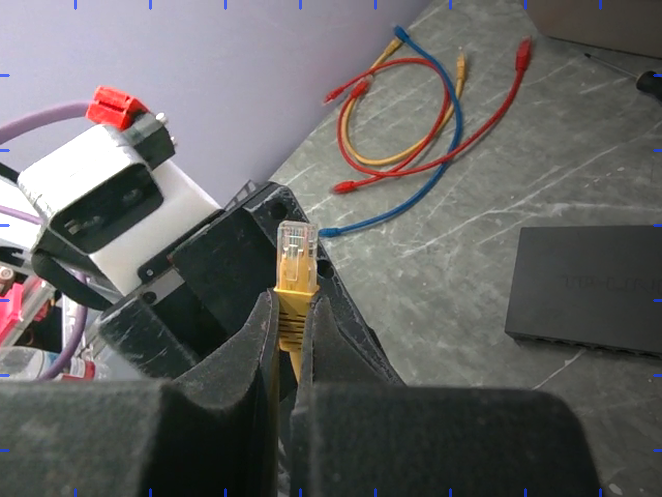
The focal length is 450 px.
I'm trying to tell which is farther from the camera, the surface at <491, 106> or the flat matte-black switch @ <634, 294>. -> The surface at <491, 106> is deeper.
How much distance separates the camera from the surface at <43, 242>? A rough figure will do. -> 21cm from the camera.
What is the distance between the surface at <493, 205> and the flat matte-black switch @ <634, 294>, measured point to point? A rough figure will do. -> roughly 16cm
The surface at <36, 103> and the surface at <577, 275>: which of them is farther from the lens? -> The surface at <36, 103> is the farther one.
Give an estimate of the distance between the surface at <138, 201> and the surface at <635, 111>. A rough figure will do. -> About 45cm.
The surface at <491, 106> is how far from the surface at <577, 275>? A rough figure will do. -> It's about 24cm.
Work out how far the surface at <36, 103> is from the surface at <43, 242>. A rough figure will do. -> Just about 47cm.
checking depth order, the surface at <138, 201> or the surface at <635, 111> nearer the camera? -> The surface at <138, 201> is nearer.
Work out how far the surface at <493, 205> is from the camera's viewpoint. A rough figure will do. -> Roughly 47cm.
